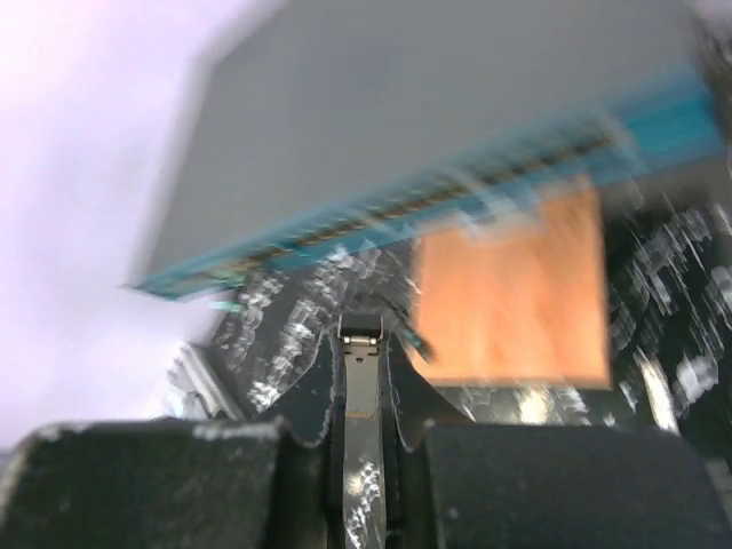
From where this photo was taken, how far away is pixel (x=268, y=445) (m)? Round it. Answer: 0.04 meters
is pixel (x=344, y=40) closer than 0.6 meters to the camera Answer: yep
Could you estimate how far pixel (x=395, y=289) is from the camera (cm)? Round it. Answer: 62 centimeters
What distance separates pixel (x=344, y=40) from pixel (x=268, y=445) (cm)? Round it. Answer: 31 centimeters
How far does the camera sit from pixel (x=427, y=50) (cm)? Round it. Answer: 23 centimeters
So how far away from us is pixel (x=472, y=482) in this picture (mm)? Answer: 36 millimeters
